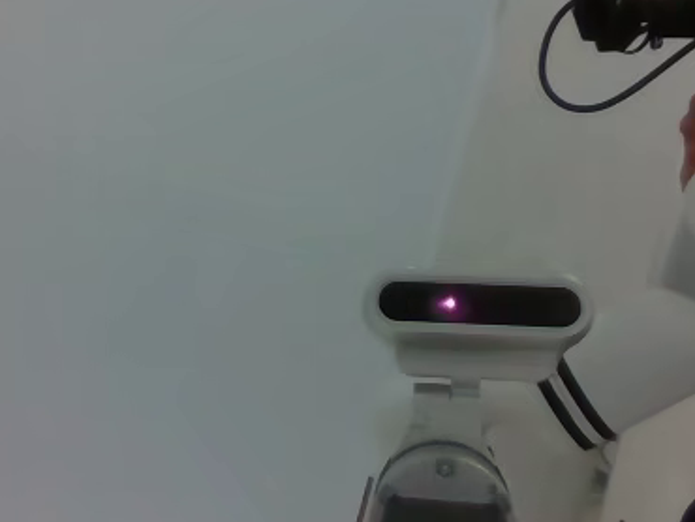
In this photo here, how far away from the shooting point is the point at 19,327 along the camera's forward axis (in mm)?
866

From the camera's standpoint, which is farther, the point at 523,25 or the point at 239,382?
the point at 523,25

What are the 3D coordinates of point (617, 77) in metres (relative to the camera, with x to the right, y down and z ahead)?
(0.391, -0.268, 1.705)

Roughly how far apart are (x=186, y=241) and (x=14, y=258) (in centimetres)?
13.6

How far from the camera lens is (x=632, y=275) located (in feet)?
5.691

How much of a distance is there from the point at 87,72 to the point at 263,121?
5.59 inches

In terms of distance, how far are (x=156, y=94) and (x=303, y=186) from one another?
0.434ft

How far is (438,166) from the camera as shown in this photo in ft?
2.768

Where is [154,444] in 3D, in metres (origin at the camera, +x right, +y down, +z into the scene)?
(-0.145, 0.139, 0.856)

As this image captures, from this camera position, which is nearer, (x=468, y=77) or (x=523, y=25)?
(x=468, y=77)

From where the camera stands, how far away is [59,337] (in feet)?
2.832

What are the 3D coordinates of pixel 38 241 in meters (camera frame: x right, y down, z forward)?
(-0.237, -0.015, 0.866)

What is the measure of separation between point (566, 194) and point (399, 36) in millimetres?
915

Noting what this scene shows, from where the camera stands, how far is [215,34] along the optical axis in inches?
33.65

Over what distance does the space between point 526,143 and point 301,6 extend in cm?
90.6

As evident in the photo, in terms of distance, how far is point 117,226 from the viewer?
861 millimetres

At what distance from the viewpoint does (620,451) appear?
1.813 metres

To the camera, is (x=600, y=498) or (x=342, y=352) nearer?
(x=342, y=352)

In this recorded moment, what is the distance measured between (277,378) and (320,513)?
0.105m

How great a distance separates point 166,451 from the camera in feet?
2.808

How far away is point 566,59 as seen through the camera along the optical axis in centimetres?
171.4
